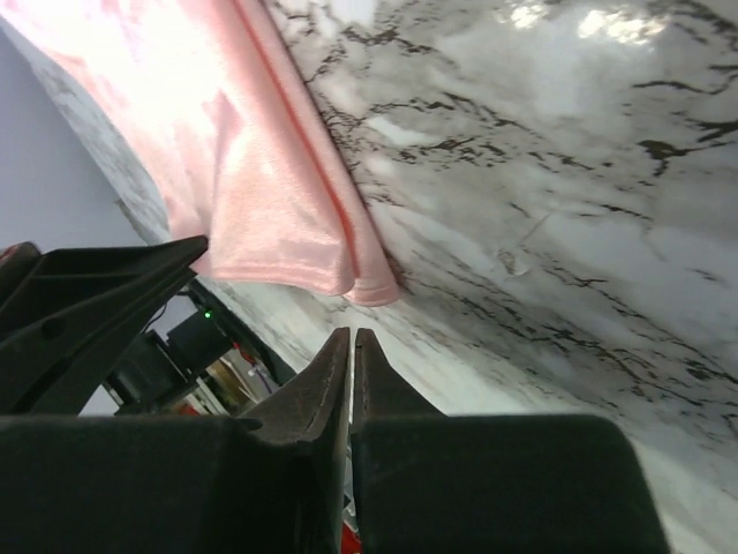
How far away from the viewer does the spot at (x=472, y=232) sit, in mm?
106
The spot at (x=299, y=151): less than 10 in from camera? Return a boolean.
true
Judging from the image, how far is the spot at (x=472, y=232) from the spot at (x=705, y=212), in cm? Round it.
5
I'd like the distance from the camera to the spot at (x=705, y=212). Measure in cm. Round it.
6
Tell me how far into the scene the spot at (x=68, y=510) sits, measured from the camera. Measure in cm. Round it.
3
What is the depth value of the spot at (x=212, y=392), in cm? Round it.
249
